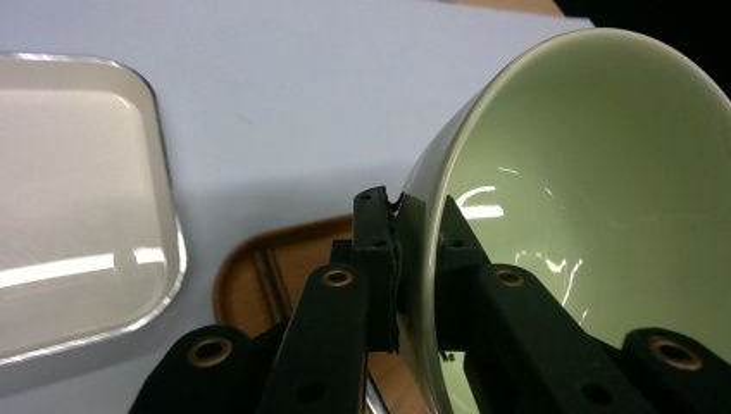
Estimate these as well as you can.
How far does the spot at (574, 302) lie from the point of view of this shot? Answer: 172 millimetres
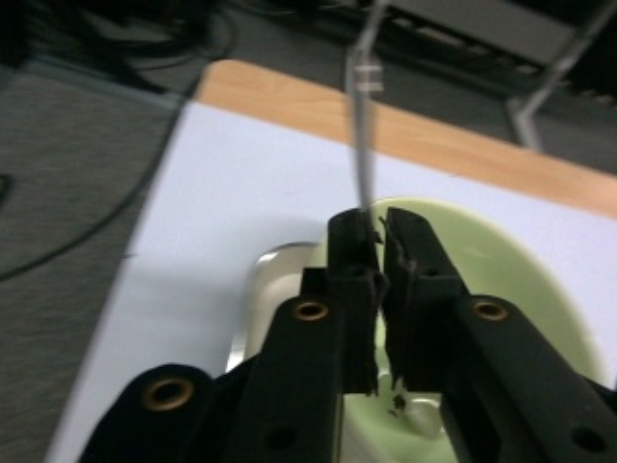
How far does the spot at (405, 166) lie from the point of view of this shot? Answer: 305 millimetres
